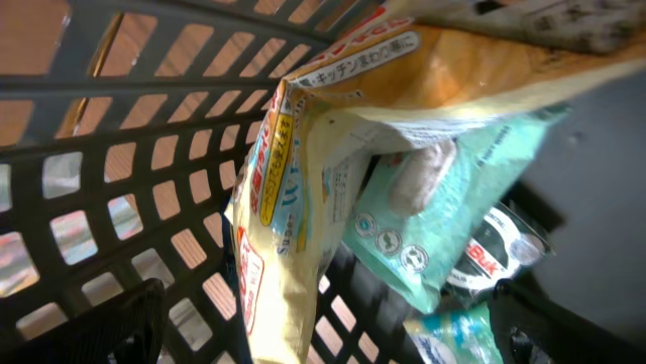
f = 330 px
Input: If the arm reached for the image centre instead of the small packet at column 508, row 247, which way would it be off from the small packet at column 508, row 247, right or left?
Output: left
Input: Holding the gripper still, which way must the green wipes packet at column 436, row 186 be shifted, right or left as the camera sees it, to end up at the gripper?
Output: left
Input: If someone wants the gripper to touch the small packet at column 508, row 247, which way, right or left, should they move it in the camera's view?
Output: right
